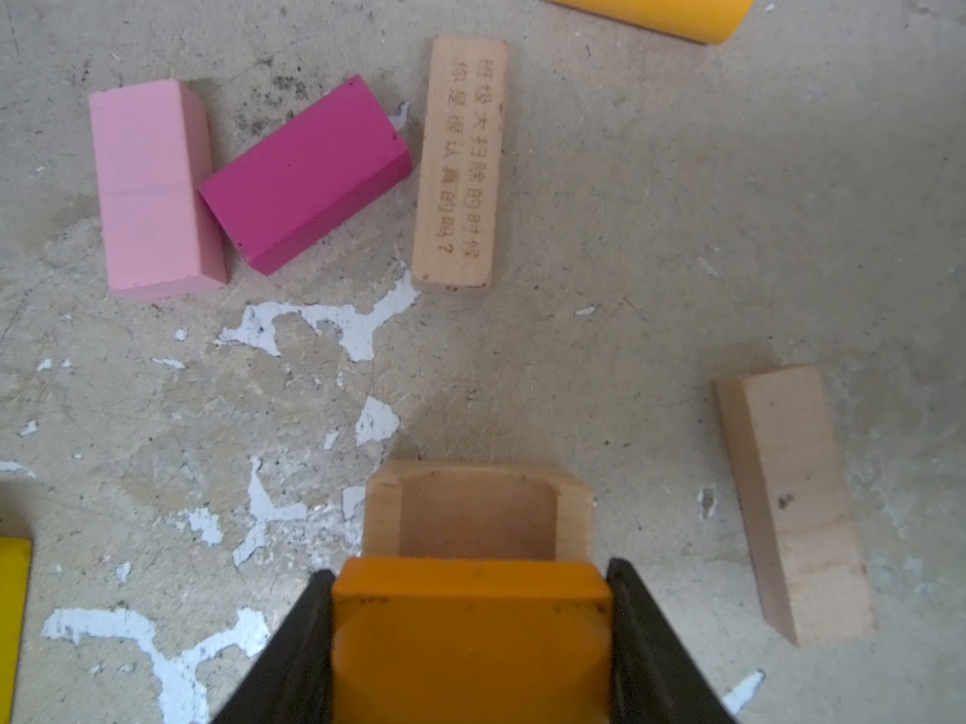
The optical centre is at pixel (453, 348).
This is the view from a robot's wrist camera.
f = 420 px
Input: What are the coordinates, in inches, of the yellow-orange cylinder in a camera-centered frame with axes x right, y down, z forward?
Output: (3.0, -4.0, 5.2)
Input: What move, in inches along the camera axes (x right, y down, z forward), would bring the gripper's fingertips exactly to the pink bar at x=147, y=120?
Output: (-3.8, -4.7, 1.5)
